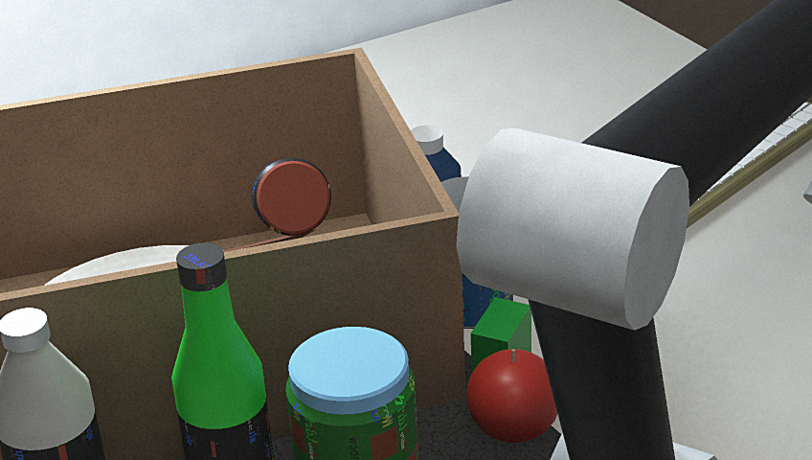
**How far does the point at <748, 411> sit from the bottle at <216, 368>? Use meters. Round it.**
0.4m.

**How far is the bottle at <216, 368> from where the picture was taken? Use meters. Round it.**
0.9m.

**Tell me how far it is between the point at <50, 58> and the jar at <291, 196>. Use meters. Round it.**
0.5m.

**I need the actual distance from the point at <570, 126> to the point at <196, 138>, not the on-screen one. Use meters. Round it.**
0.4m.

**The jar at <291, 196> and the point at <610, 103>: which of them is farther from the lens?**
The point at <610, 103>.

**How far off is the point at <468, 93> from whoever took this picture? Use meters. Round it.**
1.6m.

